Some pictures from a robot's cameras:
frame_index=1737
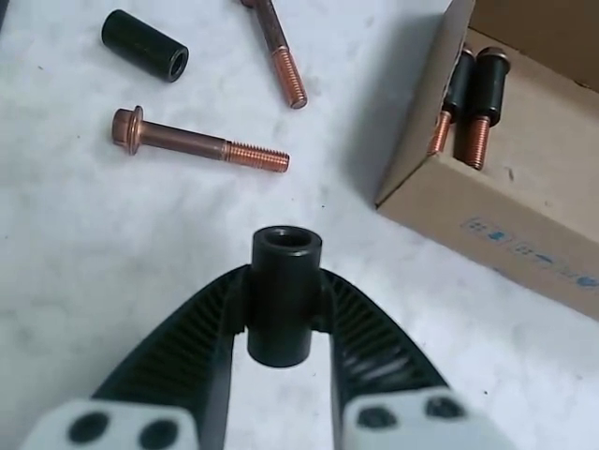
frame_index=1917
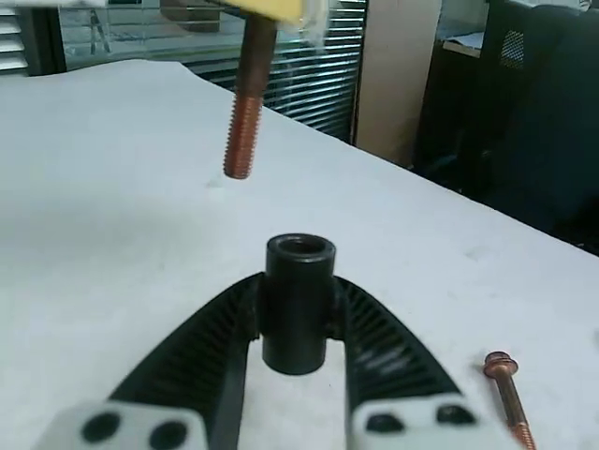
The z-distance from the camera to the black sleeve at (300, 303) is 11.8 centimetres.
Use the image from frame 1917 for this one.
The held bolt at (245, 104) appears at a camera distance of 12.2 centimetres.
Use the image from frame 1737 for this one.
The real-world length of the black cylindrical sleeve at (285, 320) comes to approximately 4.2 centimetres.
